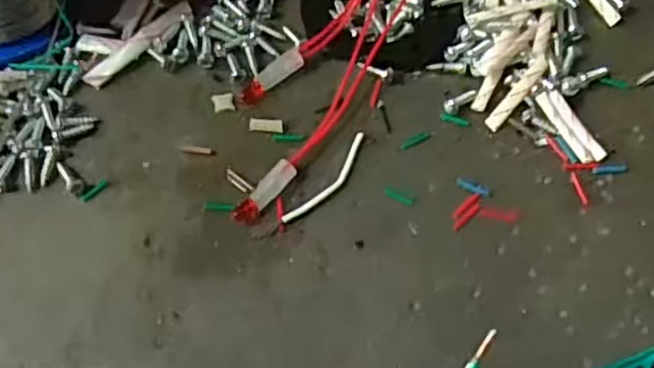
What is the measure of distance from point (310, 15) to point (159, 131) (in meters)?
0.07

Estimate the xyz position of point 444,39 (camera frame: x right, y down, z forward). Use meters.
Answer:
(0.043, -0.053, 0.251)

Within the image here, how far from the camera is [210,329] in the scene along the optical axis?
20.9 centimetres

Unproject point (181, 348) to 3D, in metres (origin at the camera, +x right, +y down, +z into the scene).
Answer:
(-0.044, 0.049, 0.208)

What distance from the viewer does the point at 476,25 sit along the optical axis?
251 mm

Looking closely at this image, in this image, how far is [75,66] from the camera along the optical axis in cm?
24.6

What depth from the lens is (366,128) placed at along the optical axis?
0.24m

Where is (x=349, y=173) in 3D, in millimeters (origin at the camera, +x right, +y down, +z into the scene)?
(7, -4, 232)

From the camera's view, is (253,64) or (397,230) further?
(253,64)

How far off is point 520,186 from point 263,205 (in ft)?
0.28

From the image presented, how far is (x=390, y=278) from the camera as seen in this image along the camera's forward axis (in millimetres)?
217

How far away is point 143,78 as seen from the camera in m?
0.25

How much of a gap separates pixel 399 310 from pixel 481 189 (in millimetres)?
50

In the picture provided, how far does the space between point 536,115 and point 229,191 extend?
0.358 ft

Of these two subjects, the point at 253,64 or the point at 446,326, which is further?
the point at 253,64

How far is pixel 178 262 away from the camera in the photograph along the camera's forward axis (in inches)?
8.60

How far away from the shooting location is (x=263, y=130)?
23.8 centimetres

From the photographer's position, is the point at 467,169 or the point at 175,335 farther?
the point at 467,169

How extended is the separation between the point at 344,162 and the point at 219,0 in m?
0.08

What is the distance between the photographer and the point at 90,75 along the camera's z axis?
24.5 centimetres
